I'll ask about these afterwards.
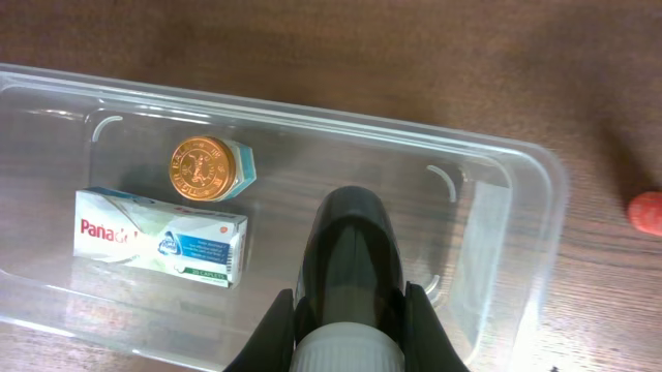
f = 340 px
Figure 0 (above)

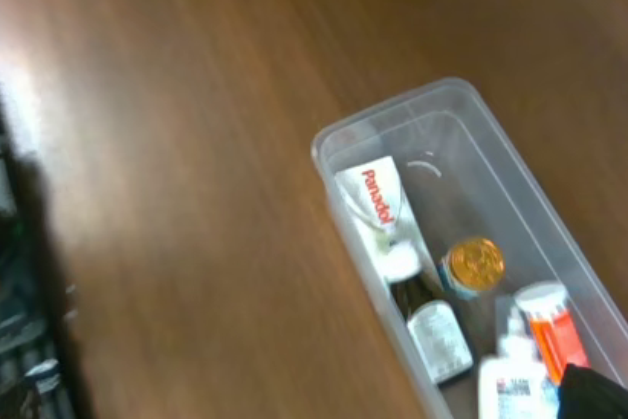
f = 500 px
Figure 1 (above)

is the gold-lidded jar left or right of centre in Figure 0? Left
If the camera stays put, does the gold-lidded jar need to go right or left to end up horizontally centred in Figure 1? Left
